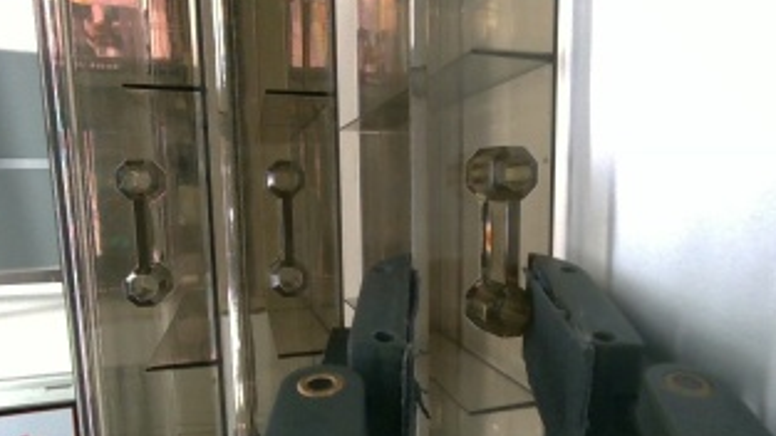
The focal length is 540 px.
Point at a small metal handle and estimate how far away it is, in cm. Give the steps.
Pixel: (504, 164)
Edge pixels: (502, 147), (502, 335)
Size in the image = 335 - 147 = 188 px
True size ≈ 3.2 cm
Distance = focal length * true size / size in the image = 540 * 3.2 / 188 = 9.2 cm
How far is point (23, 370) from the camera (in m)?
1.298
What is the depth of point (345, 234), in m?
0.131
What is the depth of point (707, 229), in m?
0.081
